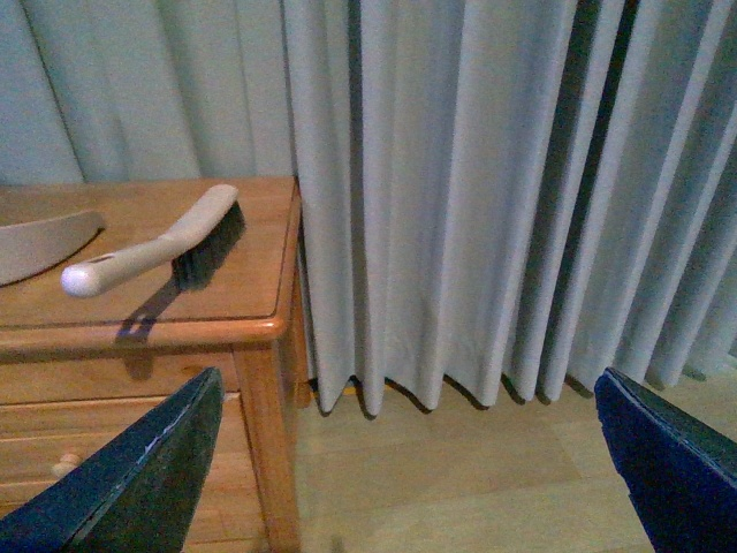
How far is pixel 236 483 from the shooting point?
0.53 m

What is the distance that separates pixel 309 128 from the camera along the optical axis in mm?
662

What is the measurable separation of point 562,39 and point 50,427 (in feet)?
2.47

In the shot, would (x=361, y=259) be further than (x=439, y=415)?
No

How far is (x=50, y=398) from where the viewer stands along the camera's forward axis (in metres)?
0.43

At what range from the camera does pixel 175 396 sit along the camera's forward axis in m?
0.09

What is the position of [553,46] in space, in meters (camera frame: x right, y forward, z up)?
(0.247, 0.609, 0.315)

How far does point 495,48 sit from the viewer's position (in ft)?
2.13

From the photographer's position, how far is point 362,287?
83.2 centimetres

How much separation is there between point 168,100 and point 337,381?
59.3 centimetres

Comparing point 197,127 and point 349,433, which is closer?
point 197,127

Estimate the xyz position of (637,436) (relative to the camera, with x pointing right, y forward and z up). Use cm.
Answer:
(5.1, 8.7, -3.0)

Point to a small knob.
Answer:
(63, 466)

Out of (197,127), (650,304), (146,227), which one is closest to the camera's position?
(146,227)

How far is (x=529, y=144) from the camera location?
692 millimetres

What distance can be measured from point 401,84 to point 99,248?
0.47 m

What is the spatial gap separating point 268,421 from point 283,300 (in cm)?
13.8

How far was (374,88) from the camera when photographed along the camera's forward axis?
63.0cm
